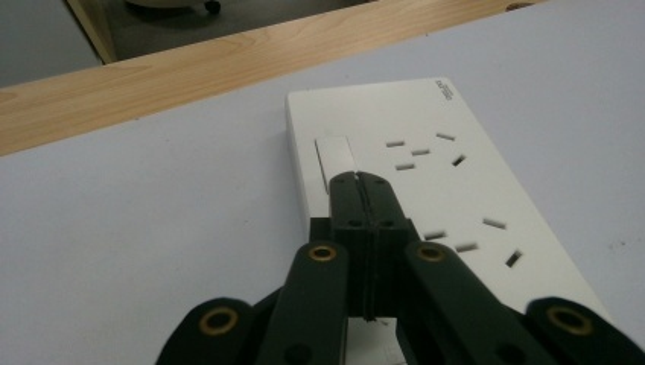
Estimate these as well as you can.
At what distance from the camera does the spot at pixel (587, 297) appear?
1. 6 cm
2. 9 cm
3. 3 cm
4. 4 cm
2
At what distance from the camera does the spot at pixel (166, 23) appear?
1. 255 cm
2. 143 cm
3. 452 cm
2
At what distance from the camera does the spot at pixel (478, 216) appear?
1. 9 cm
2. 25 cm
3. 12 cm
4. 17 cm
3
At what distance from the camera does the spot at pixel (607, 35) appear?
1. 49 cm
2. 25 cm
2
